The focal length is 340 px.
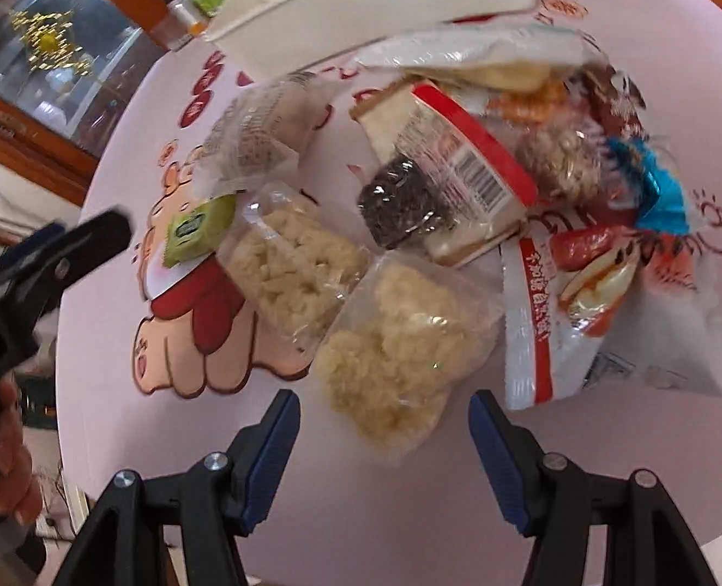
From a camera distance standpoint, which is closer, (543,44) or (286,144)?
(543,44)

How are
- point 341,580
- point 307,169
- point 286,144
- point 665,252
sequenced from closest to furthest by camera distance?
1. point 665,252
2. point 341,580
3. point 286,144
4. point 307,169

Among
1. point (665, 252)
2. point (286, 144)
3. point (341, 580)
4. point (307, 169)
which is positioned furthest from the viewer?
point (307, 169)

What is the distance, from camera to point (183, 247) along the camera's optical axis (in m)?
0.228

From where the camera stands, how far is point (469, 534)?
0.127m

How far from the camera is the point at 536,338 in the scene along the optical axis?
0.112 meters

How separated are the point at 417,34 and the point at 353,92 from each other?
8.9 centimetres

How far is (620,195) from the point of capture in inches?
5.58

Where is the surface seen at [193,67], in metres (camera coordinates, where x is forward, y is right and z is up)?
(0.393, -0.274, 0.361)

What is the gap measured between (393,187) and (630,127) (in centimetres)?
16.1

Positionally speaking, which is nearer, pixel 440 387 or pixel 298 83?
pixel 440 387

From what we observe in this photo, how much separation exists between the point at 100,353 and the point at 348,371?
1.025ft

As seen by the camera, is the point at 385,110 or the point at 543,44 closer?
the point at 543,44

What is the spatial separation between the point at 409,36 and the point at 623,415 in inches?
9.29

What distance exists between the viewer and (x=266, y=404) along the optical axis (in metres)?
0.185

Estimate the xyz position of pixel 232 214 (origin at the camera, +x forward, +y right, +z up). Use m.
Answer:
(0.235, -0.098, 0.060)

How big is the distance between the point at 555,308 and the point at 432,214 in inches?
2.72

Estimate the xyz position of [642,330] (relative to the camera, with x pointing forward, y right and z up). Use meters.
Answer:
(0.085, 0.097, -0.012)

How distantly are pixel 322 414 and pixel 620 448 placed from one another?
0.158 meters

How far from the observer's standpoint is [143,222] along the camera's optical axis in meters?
0.295

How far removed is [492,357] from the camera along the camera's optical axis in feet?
0.487

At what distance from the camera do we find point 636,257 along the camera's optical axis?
91 millimetres

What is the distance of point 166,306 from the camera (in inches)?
9.50
